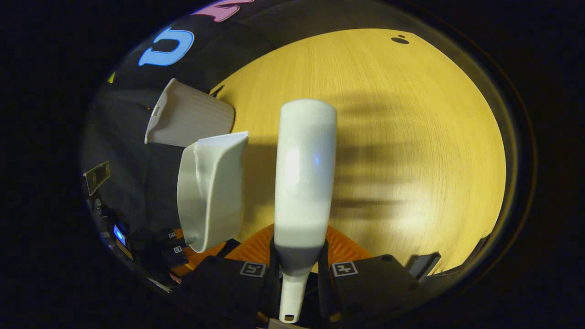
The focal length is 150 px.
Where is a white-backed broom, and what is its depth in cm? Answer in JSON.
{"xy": [304, 174], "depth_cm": 8.6}
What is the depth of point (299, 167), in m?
0.087
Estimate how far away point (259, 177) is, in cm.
33.4
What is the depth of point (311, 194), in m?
0.088
